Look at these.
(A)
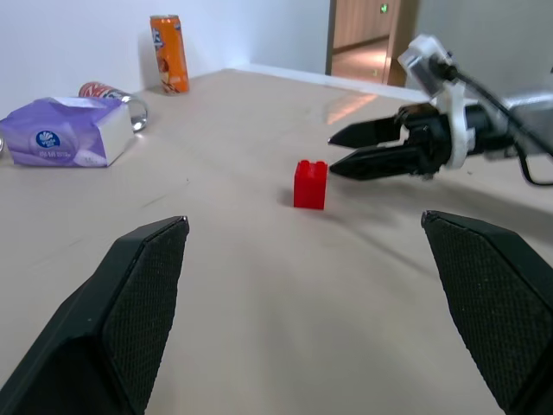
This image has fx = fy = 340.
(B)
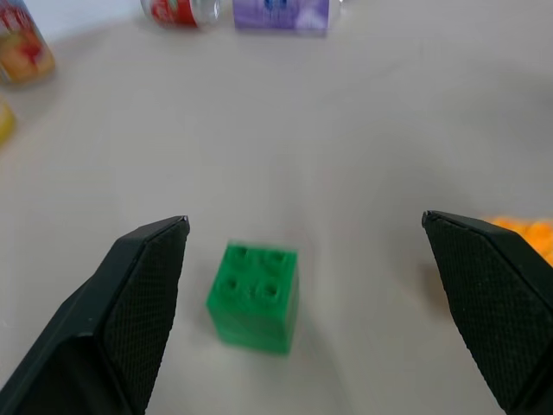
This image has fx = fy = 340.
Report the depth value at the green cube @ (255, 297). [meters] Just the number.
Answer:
0.132
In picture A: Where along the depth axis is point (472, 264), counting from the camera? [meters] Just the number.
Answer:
0.078
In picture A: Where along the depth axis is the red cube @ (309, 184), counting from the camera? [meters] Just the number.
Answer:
0.317
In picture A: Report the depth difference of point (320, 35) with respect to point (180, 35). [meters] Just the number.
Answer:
0.473
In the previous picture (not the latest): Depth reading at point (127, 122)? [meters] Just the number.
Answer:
0.450
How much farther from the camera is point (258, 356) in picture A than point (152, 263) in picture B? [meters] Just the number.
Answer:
0.132
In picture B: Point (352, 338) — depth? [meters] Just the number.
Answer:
0.151
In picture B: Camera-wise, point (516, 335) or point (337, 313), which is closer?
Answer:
point (516, 335)
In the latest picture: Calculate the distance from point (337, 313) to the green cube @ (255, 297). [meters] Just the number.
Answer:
0.048
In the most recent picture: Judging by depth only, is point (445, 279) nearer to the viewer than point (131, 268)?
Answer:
nope
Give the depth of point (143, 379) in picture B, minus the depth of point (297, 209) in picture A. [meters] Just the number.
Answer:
-0.269
